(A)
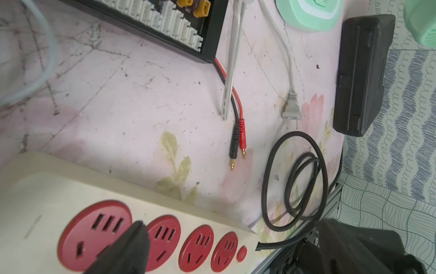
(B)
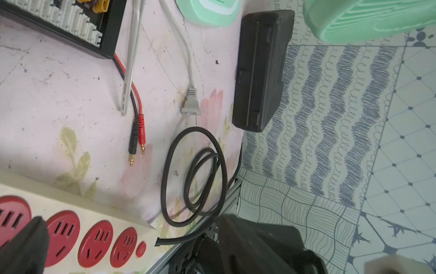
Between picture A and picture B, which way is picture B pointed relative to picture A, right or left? right
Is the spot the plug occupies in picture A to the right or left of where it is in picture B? right
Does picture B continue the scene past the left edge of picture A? no
